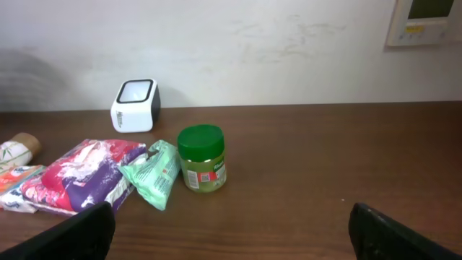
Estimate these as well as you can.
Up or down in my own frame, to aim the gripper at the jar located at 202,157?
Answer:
Down.
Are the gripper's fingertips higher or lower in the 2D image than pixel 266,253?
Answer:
Higher.
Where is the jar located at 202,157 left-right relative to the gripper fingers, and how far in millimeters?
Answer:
37 mm left.
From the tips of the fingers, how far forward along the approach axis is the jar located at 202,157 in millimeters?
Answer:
200 mm.
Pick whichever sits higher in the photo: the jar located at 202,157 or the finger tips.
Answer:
The jar located at 202,157.
